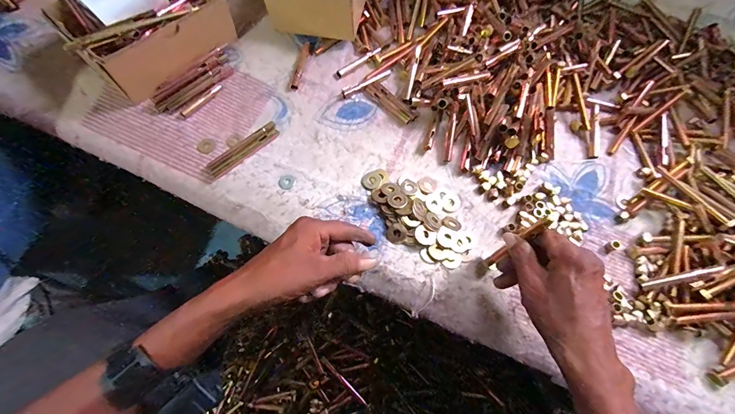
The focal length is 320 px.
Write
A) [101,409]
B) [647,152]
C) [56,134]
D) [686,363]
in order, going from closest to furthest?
[101,409], [686,363], [56,134], [647,152]

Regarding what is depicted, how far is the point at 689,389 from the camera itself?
1.173ft

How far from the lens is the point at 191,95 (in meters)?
0.445

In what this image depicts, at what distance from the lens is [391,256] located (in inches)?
15.67

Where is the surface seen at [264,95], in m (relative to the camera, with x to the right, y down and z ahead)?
(-0.151, -0.163, 0.475)

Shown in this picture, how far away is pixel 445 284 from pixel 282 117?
31.7 centimetres

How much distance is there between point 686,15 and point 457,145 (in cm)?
47.8

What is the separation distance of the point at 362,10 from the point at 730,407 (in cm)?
67.8

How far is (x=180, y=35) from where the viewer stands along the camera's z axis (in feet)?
1.382

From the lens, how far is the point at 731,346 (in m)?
0.366

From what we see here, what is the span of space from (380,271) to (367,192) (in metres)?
0.107

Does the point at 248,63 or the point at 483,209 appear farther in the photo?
the point at 248,63

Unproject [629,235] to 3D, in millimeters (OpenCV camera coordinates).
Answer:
(350, 38, 434)

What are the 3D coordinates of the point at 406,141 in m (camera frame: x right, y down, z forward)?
(0.056, -0.093, 0.465)

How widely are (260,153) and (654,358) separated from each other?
21.02 inches

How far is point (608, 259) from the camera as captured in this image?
0.420 metres

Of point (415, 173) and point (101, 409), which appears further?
point (415, 173)

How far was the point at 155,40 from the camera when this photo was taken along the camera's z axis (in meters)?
0.401

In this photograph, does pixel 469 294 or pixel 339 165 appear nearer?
pixel 469 294

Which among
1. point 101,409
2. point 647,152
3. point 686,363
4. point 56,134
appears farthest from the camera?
point 647,152

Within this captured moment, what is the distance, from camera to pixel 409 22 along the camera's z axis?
21.46 inches

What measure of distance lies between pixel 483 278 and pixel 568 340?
0.133 m

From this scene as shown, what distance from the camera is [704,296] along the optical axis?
0.382 m
